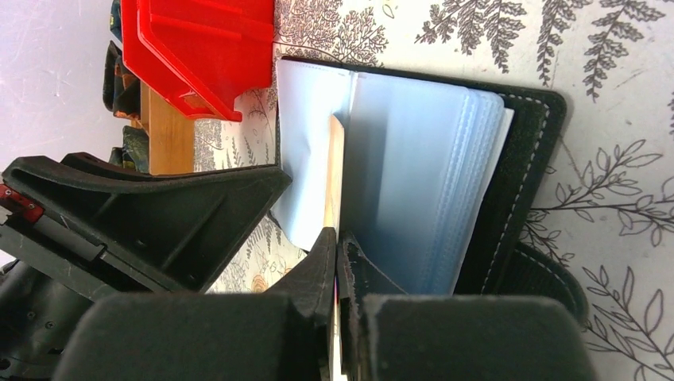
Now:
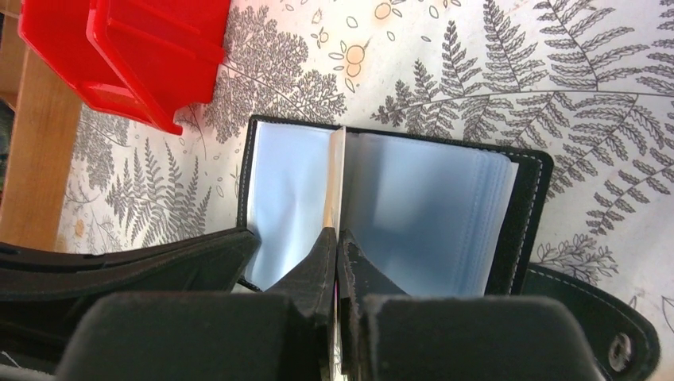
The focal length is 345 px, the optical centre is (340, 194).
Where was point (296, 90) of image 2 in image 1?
[337, 41]
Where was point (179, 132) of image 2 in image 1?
[238, 119]
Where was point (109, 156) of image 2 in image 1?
[212, 162]
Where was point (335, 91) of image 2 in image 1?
[374, 26]
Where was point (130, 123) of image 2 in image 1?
[222, 127]
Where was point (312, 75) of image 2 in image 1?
[350, 16]
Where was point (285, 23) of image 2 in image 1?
out of view
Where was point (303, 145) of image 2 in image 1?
[345, 99]
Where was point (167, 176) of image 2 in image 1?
hidden
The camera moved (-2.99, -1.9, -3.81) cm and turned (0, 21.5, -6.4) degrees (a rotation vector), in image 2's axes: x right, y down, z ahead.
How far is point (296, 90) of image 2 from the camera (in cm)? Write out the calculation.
Same point in image 1: (337, 41)
Lens distortion: small
With the camera's turn undone = (337, 41) rotated by (0, -21.5, 6.4) degrees = (220, 24)
Disparity in x = 220 - 296 = -76 px
Pixels from centre = 220 - 340 = -120 px
Depth = (focal length · move right - pixels from centre · move ahead) / disparity = (345 · (-2.99) - (-120) · (-3.81)) / (-76) = (-1031.55 - 457.2) / (-76) = -1488.75 / (-76) = 19.6 cm
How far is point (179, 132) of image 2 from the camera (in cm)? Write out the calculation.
Same point in image 1: (238, 119)
Lens distortion: small
With the camera's turn undone = (238, 119) rotated by (0, -21.5, 6.4) degrees = (83, 82)
Disparity in x = 83 - 179 = -96 px
Pixels from centre = 83 - 340 = -257 px
Depth = (focal length · move right - pixels from centre · move ahead) / disparity = (345 · (-2.99) - (-257) · (-3.81)) / (-96) = (-1031.55 - 979.17) / (-96) = -2010.72 / (-96) = 20.9 cm
